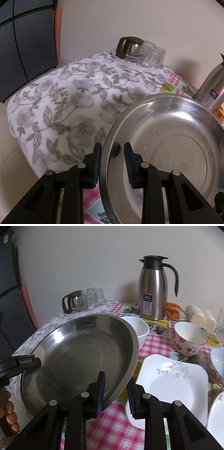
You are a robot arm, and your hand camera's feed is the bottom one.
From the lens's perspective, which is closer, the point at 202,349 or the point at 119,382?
the point at 119,382

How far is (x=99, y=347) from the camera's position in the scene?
0.637 feet

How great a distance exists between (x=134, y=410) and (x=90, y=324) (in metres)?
0.198

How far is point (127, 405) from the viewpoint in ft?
0.489

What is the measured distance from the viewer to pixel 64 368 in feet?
0.600

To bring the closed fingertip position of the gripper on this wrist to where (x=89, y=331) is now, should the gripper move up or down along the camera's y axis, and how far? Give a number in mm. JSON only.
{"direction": "up", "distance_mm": 63}

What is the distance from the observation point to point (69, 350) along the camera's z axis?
215 mm

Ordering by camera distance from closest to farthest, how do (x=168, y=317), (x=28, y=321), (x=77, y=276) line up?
1. (x=168, y=317)
2. (x=77, y=276)
3. (x=28, y=321)

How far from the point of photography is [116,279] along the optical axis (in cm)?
58.1

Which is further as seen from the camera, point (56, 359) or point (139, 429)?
point (56, 359)

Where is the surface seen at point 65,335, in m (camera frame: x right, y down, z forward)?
(-0.112, -0.007, 0.237)

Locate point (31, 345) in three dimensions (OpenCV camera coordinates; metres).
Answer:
(-0.364, 0.024, 0.380)

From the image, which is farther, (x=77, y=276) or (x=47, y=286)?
(x=47, y=286)

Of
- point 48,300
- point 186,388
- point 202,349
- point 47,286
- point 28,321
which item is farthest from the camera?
point 28,321

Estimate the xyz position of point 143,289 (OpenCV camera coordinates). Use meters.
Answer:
(0.122, -0.192, 0.370)

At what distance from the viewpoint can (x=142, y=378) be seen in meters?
0.198

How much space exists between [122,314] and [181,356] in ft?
1.033

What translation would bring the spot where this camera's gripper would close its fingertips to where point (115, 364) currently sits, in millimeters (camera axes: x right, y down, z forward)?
(1, -8, 30)

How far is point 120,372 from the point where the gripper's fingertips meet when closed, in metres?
0.017

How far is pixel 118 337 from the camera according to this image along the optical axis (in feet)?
0.606

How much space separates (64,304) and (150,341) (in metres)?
0.467

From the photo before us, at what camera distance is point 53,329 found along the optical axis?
45.8 centimetres

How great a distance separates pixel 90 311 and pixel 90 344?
37.4 centimetres

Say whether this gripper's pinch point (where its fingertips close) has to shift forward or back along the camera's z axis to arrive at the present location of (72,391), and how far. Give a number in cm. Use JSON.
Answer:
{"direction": "forward", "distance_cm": 1.9}

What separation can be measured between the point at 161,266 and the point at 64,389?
47.6cm

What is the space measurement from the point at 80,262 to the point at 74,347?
68.3 cm

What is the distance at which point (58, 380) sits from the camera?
16.7 centimetres
